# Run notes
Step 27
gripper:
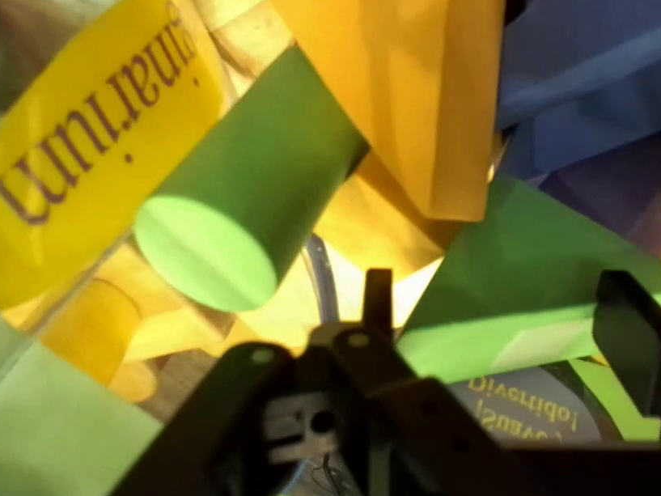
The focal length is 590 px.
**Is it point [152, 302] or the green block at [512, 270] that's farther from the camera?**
point [152, 302]

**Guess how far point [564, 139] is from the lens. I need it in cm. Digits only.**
17.7

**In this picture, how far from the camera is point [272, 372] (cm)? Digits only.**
11.0

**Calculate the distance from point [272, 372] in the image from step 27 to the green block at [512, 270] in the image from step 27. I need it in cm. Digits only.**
7.6

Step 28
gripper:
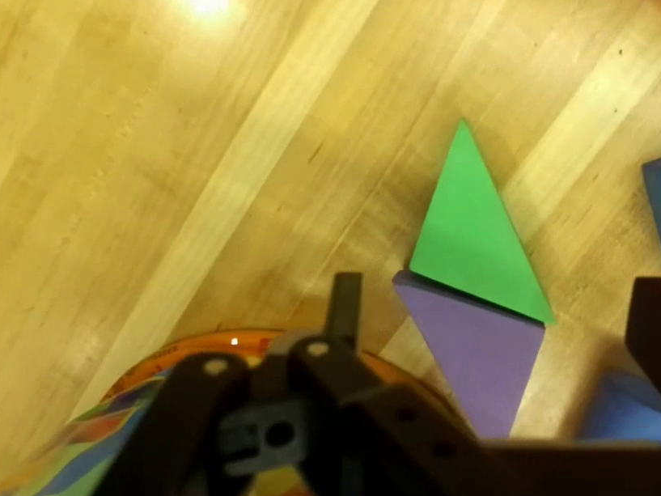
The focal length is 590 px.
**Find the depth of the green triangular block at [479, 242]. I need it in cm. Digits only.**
27.7

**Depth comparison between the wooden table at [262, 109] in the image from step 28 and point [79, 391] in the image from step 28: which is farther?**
point [79, 391] in the image from step 28

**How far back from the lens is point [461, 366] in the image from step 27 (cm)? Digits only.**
15.1

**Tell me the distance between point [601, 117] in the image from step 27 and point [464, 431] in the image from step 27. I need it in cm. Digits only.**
12.5

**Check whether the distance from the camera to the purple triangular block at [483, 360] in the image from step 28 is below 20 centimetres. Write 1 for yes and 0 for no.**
0

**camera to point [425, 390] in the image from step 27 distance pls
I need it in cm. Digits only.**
9.7

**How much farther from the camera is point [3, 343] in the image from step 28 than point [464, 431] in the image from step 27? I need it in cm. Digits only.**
31.4

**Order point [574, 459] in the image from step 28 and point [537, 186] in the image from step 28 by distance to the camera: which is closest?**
point [574, 459] in the image from step 28

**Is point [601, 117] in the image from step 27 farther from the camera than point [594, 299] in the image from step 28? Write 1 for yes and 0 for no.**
0

